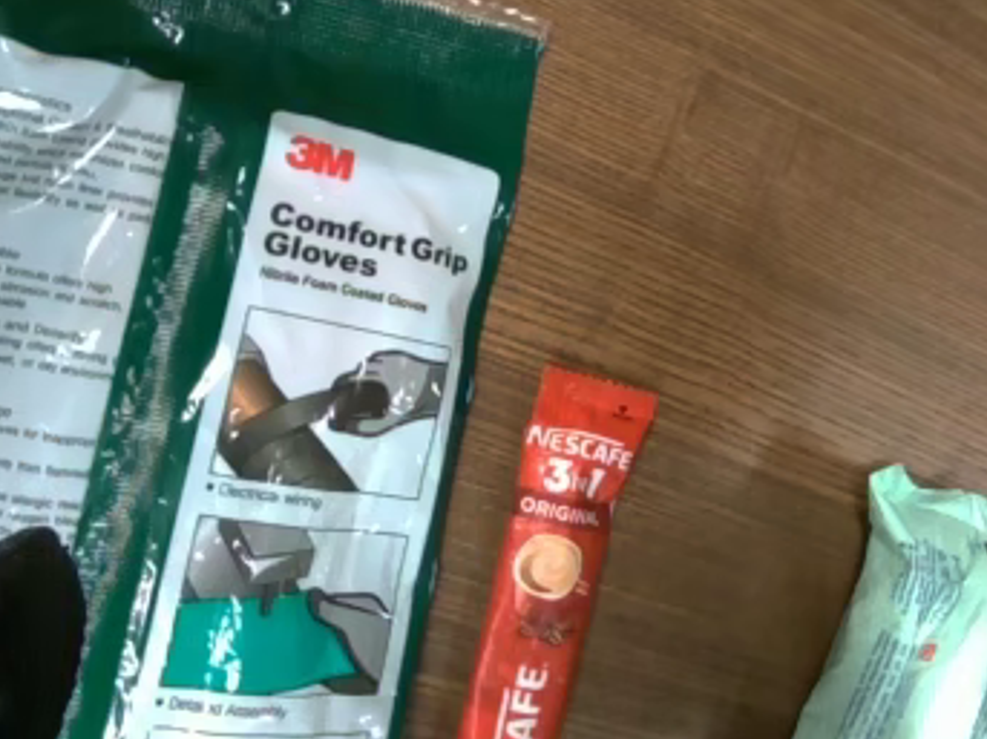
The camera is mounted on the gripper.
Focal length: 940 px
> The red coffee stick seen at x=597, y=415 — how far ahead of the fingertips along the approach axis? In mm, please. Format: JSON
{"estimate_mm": 133}
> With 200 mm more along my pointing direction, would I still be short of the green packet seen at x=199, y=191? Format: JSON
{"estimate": false}
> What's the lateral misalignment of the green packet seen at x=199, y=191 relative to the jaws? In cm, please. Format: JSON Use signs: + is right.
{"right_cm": -8.4}
